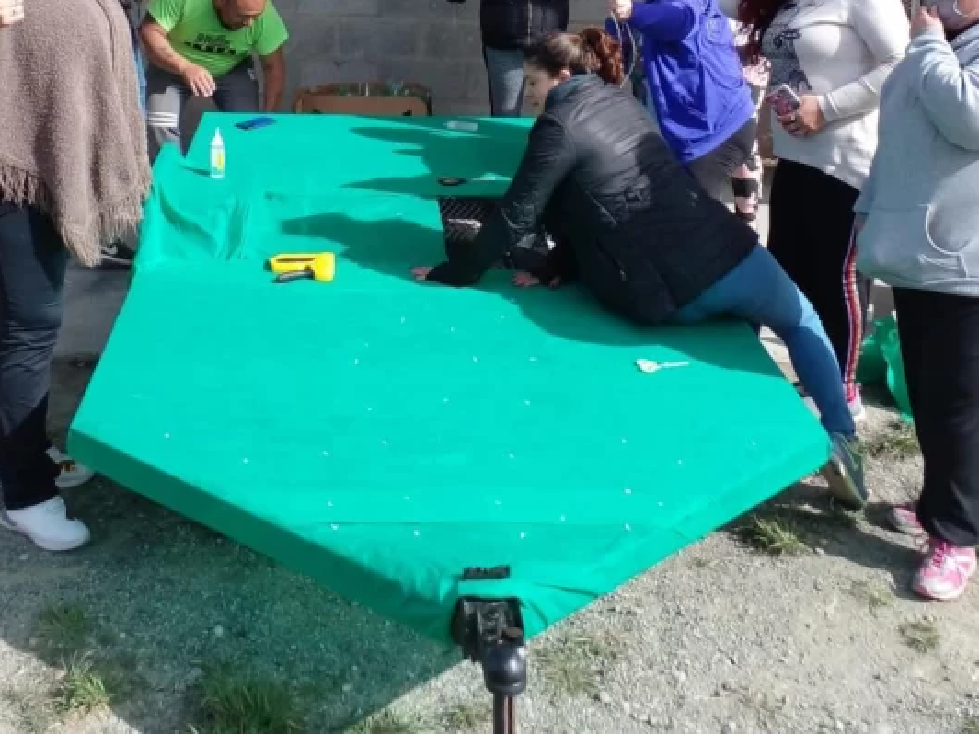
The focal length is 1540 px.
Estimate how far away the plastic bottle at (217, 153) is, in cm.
452.7
